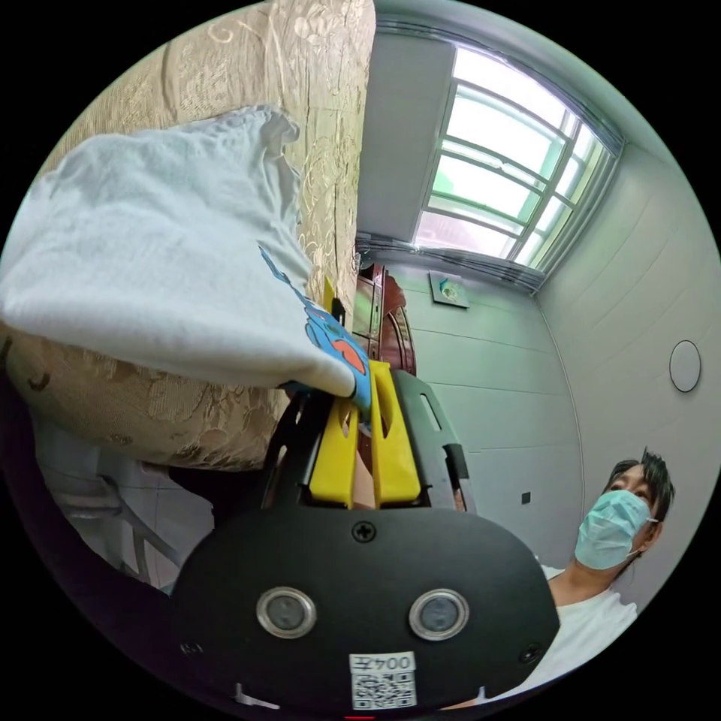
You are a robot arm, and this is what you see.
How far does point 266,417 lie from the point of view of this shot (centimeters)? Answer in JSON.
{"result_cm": 70.1}
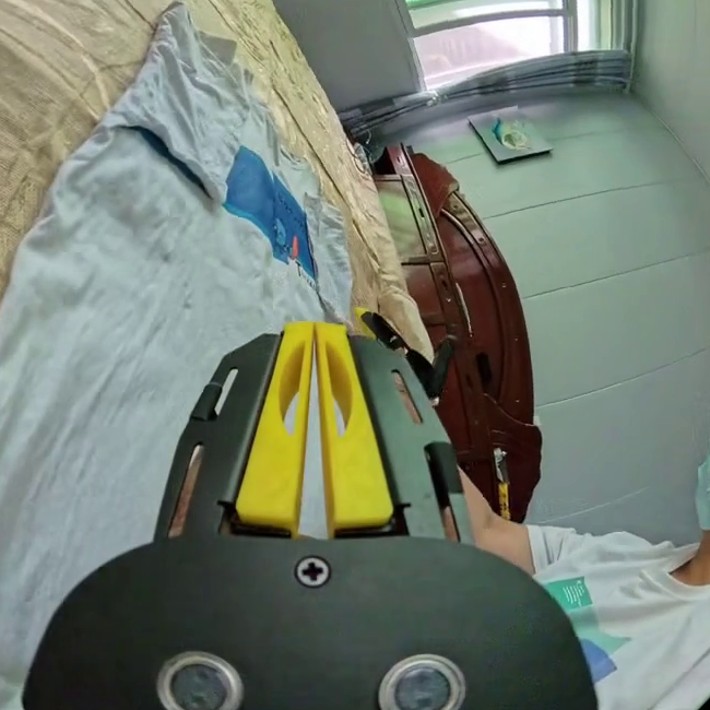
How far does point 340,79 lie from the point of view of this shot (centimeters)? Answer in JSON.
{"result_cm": 303.6}
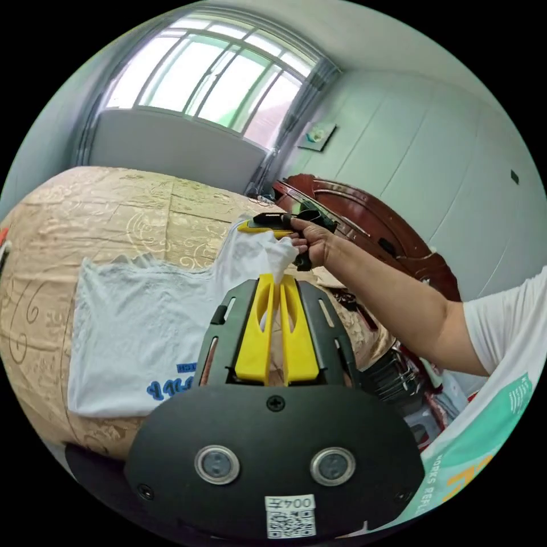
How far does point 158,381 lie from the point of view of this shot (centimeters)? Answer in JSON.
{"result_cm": 35.4}
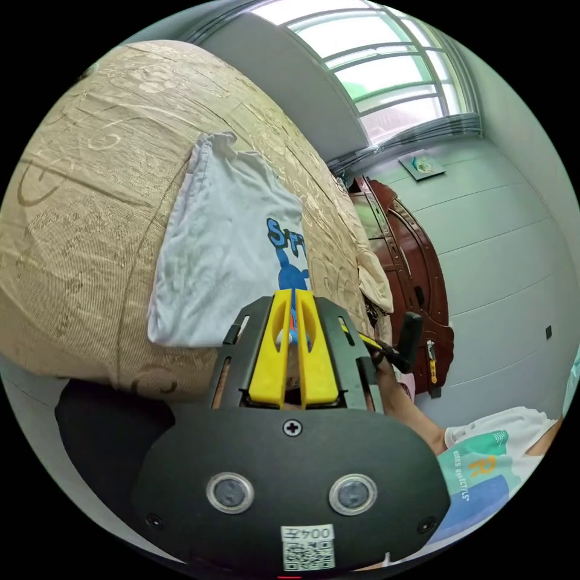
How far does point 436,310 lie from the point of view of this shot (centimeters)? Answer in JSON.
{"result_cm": 210.4}
